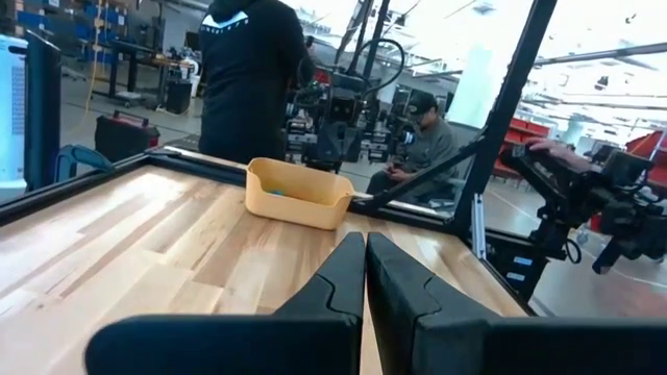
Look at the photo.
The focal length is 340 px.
The range from the camera to point <217, 182> is 28.8 inches.
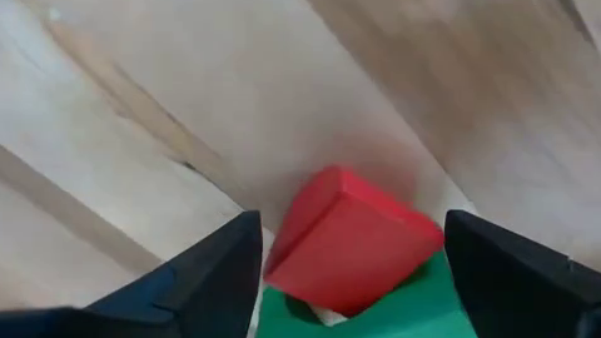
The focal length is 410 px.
The range from the camera to point <170, 160> is 4.6 inches.
